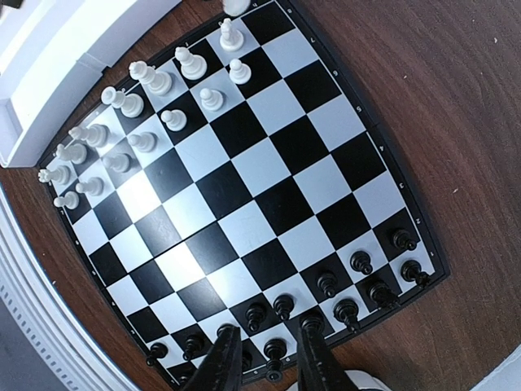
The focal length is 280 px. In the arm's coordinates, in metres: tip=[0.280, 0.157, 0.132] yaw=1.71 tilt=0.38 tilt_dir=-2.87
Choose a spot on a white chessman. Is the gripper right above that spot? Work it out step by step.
White chessman: pixel (131, 103)
Where the gripper would land: (276, 262)
Error right in the picture ≈ -0.107 m
Error up in the picture ≈ 0.121 m
Picture right, in the arm's axes = (cos(yaw), sin(yaw)) = (cos(1.71), sin(1.71)) = (-0.139, 0.990)
Picture up, in the arm's axes = (-sin(yaw), cos(yaw)) = (-0.990, -0.139)
Move = error right × picture right + error up × picture up = -0.107 × (-0.139, 0.990) + 0.121 × (-0.990, -0.139) = (-0.105, -0.123) m
Goal = tip + move = (0.280, 0.157) + (-0.105, -0.123) = (0.175, 0.034) m
Length of the move = √((-0.105)² + (-0.123)²) = 0.162 m
Lined up (within 0.02 m)? 0.162 ≥ 0.02, so no
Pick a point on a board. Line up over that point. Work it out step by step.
Board: pixel (259, 199)
Where the gripper would land: (276, 262)
Error right in the picture ≈ -0.012 m
Error up in the picture ≈ 0.047 m
Picture right, in the arm's axes = (cos(yaw), sin(yaw)) = (cos(1.71), sin(1.71)) = (-0.139, 0.990)
Picture up, in the arm's axes = (-sin(yaw), cos(yaw)) = (-0.990, -0.139)
Move = error right × picture right + error up × picture up = -0.012 × (-0.139, 0.990) + 0.047 × (-0.990, -0.139) = (-0.045, -0.018) m
Goal = tip + move = (0.280, 0.157) + (-0.045, -0.018) = (0.235, 0.139) m
Length of the move = √((-0.045)² + (-0.018)²) = 0.048 m
Lined up before moving (within 0.02 m)? 0.048 ≥ 0.02, so no
